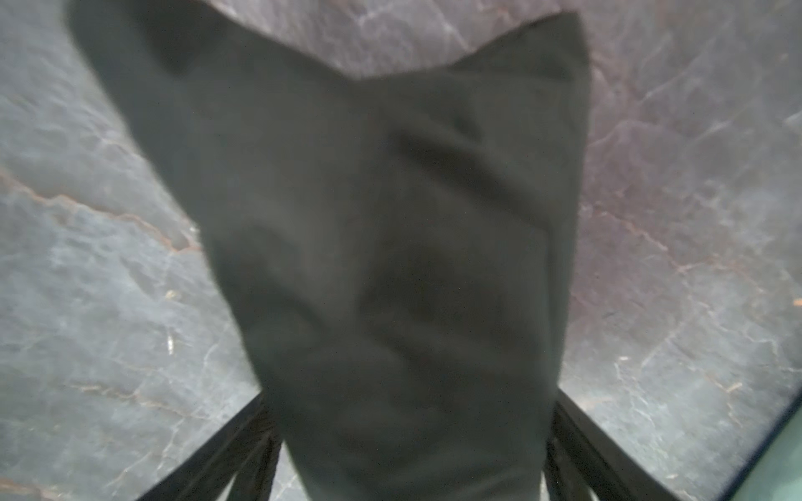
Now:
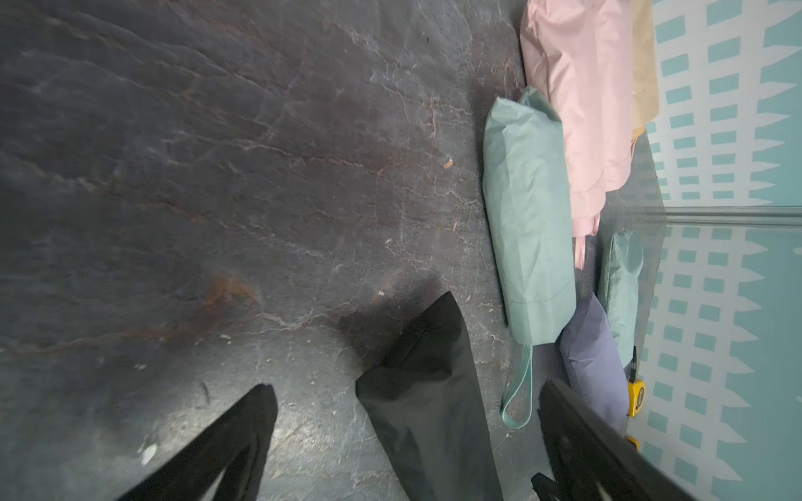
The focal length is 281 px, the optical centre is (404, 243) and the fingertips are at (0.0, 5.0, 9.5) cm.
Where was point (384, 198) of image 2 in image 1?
[663, 306]
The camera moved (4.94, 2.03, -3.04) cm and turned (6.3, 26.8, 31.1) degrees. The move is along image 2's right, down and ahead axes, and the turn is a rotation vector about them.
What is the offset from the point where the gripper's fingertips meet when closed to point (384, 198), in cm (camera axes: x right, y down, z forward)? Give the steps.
In image 1: (663, 306)
Lens distortion: small
Corrected for the turn = (663, 306) rotated by (-6.3, -26.8, -31.1) degrees = (492, 238)
Shift in x = 492 − 384 = 108 px
Pixels from centre = 492 − 404 = 88 px
Depth = (focal length × move right − pixels from centre × move ahead) / shift = (281 × 4.94 − 88 × (-3.04)) / 108 = (1388.14 − (-267.52)) / 108 = 1655.66 / 108 = 15.3 cm
Right of the camera ≈ -1.1 cm
Down from the camera ≈ -2.3 cm
Offset = (right, down, depth) − fingertips = (-1.1, -2.3, 15.3) − (0.0, 5.0, 9.5) = (-1.1, -7.3, 5.8) cm
Between the fingers? no
